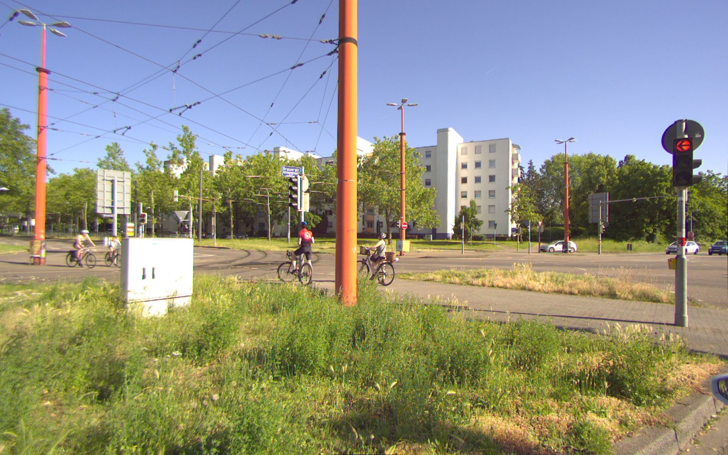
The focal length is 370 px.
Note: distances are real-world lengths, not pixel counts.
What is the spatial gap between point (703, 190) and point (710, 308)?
83971mm

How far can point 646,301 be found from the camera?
28.3 ft

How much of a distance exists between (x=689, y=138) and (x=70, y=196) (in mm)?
75684

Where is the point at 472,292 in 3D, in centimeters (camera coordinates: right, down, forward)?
(274, 155, 973)

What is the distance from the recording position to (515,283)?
11251 millimetres

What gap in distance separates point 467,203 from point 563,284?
210 feet

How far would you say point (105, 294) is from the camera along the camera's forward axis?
6.59m

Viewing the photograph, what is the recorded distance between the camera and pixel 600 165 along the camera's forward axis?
74.8 m

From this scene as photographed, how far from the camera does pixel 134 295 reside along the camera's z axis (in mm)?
6537

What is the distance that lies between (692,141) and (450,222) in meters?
56.3

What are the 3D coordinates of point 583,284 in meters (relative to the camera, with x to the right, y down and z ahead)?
(6.07, 1.45, 10.47)

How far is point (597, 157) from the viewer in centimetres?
7546

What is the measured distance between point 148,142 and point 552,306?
55857mm

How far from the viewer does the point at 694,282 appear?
11.9 metres

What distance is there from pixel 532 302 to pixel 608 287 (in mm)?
3358

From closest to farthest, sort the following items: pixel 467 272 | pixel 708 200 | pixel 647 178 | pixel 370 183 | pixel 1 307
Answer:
pixel 1 307 < pixel 467 272 < pixel 370 183 < pixel 647 178 < pixel 708 200

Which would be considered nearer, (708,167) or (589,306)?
(589,306)

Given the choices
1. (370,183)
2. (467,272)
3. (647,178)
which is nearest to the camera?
(467,272)

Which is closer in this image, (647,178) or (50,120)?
(50,120)

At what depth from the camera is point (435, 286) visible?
11.1m

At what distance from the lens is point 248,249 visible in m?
34.4

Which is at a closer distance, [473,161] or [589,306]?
[589,306]

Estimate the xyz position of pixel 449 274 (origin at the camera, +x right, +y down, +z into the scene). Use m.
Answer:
(2.97, 1.52, 13.41)
